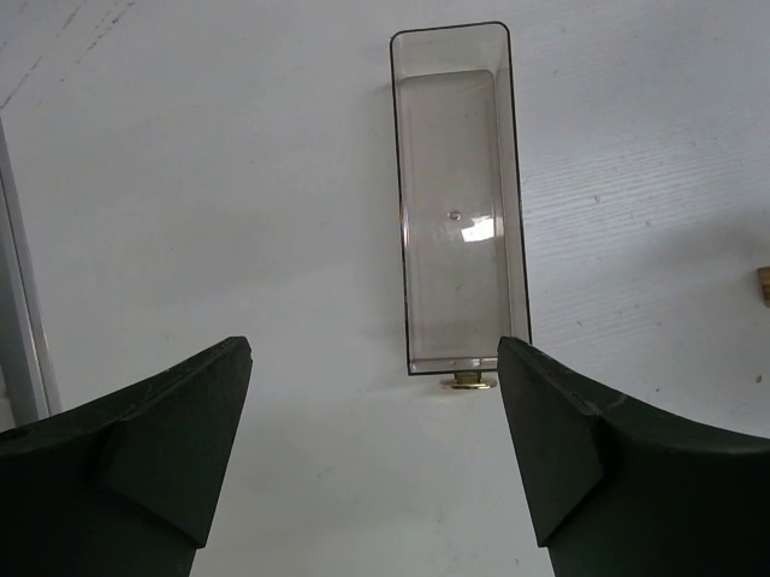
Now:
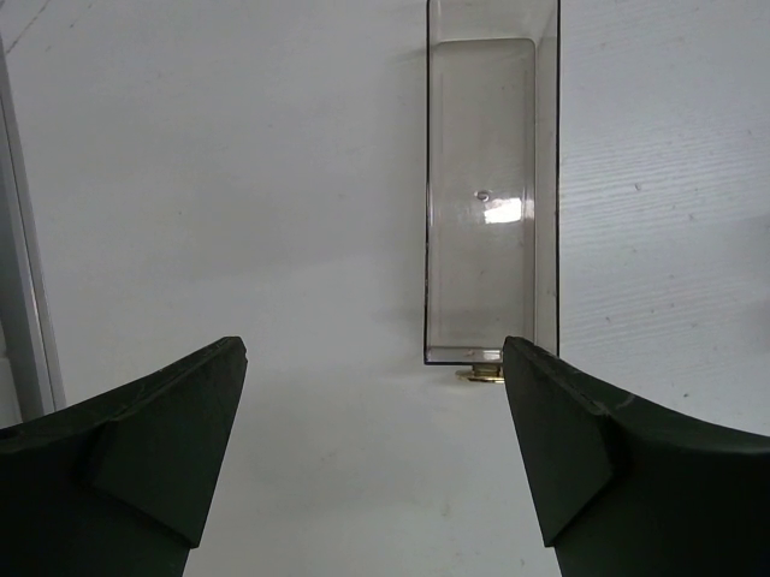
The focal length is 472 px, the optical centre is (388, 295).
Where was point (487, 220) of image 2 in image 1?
[461, 238]
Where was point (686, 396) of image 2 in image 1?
[657, 390]
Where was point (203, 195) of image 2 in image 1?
[192, 230]
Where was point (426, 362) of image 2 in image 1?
[410, 373]
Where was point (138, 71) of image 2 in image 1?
[126, 118]
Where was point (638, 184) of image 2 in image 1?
[597, 196]
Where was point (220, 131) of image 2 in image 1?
[205, 169]
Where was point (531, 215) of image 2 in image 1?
[501, 231]
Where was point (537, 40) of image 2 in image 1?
[494, 71]
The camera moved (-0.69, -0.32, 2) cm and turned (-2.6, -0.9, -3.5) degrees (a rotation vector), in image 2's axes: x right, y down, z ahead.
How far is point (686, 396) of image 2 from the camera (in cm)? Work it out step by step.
Match in image 1: (657, 390)
Lens distortion: small
Corrected for the turn = (657, 390) rotated by (2.6, 0.9, 3.5) degrees = (659, 385)
Shift in x = 659 - 686 = -27 px
Pixels from centre = 659 - 388 = 271 px
Depth = (focal length × move right - pixels from centre × move ahead) / shift = (472 × (-0.69) - 271 × 2) / (-27) = (-325.68 - 542) / (-27) = -867.68 / (-27) = 32.1 cm
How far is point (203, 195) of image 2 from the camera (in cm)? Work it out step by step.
Match in image 1: (192, 230)
Lens distortion: small
Corrected for the turn = (192, 230) rotated by (2.6, 0.9, 3.5) degrees = (204, 197)
Shift in y = 197 - 195 = 2 px, too small to triangulate
Depth by eye ≈ 35.6 cm
